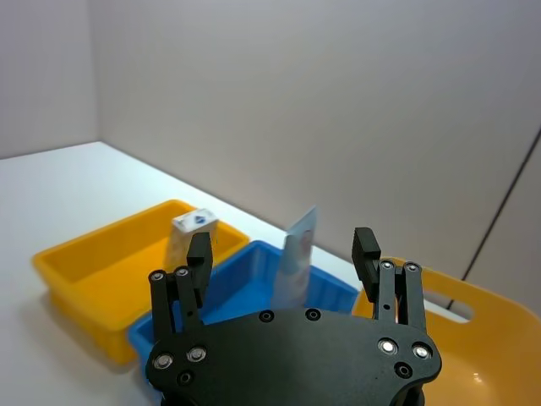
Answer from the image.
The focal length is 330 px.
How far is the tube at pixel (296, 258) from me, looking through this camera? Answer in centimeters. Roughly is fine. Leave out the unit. 38
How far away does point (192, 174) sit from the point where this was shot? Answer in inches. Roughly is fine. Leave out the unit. 30
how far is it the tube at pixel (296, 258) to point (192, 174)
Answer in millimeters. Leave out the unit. 469
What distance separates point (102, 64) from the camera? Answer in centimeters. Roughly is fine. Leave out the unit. 82
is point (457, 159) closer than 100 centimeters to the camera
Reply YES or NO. YES
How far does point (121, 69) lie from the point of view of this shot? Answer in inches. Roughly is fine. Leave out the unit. 31
